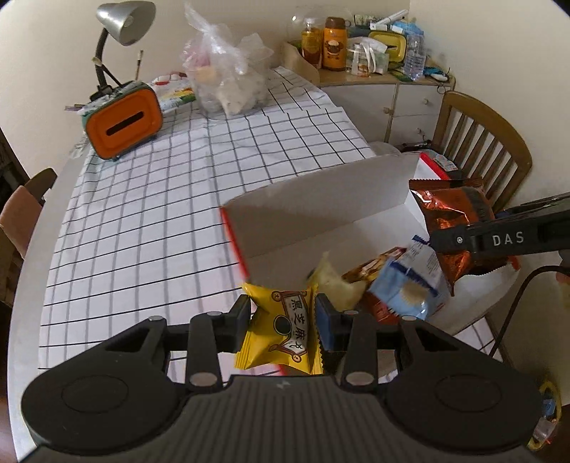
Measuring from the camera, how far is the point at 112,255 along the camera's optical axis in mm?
376

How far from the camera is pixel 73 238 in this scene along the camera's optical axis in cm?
40.2

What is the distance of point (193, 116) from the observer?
2.056 feet

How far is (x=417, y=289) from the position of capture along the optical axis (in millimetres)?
262

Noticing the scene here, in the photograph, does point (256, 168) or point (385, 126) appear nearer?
point (256, 168)

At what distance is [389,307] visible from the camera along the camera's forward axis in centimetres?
26.9

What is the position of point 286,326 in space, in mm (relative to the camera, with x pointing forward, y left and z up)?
(137, -2, -47)

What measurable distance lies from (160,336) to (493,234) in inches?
6.90

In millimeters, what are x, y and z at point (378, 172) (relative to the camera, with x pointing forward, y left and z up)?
(328, -127, 85)

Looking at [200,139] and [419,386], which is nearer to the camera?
[419,386]

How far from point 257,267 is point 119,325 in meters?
0.213

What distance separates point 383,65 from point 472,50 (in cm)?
37.2

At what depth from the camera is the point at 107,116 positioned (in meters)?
0.456

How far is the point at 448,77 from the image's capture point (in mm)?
742

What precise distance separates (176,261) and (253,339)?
0.269 meters

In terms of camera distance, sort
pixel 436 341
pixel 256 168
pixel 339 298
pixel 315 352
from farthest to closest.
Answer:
pixel 256 168 > pixel 339 298 > pixel 315 352 > pixel 436 341

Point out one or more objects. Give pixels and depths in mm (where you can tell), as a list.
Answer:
- pale yellow packet (337, 281): 274 mm
- orange packet (374, 265): 302 mm
- desk lamp (120, 21)
- yellow snack packet (281, 329): 136 mm
- blue packet (413, 281): 266 mm
- orange tissue box (123, 124): 495 mm

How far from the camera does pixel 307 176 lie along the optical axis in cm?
29.5
